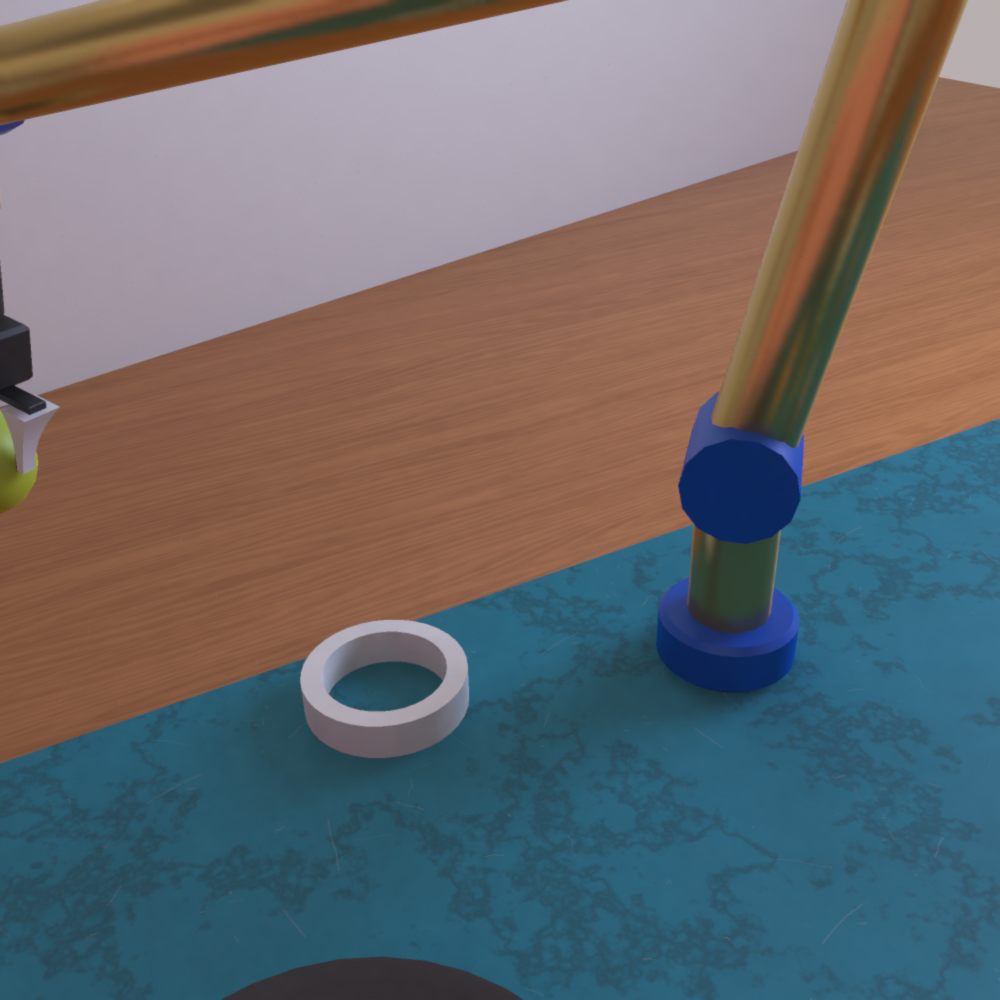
How far back from the lens is the point at 44,499?
A. 457 centimetres B. 214 centimetres
B
Which is the more faraway one, the point at 719,966 or the point at 913,172?
A. the point at 719,966 B. the point at 913,172
B
So how far is the point at 913,172 from the point at 570,707?
A. 727 centimetres B. 389 centimetres
B
Find the distance between the point at 346,744 and the camera.
A. 64 centimetres B. 45 centimetres
A
